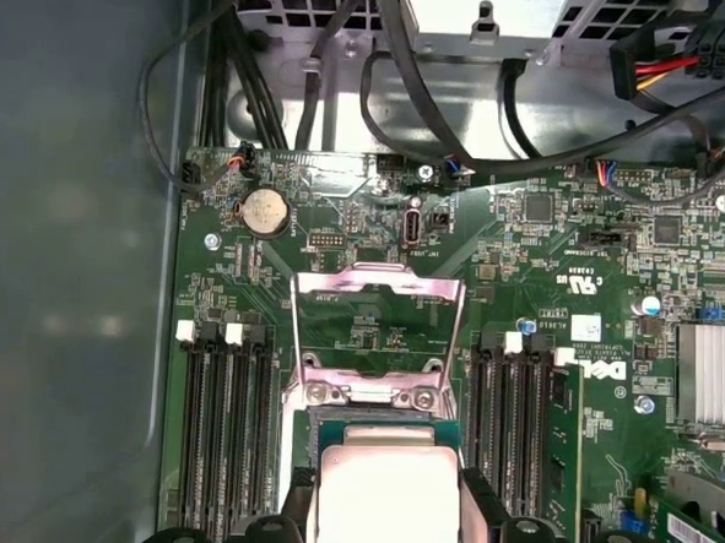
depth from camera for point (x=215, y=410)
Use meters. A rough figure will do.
0.21
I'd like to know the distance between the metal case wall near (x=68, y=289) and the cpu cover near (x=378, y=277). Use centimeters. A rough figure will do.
10
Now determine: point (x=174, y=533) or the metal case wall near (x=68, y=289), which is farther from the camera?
metal case wall near (x=68, y=289)
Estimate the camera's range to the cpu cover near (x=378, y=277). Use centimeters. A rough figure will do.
17
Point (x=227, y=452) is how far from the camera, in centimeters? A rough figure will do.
21
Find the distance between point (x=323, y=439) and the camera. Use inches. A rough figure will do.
6
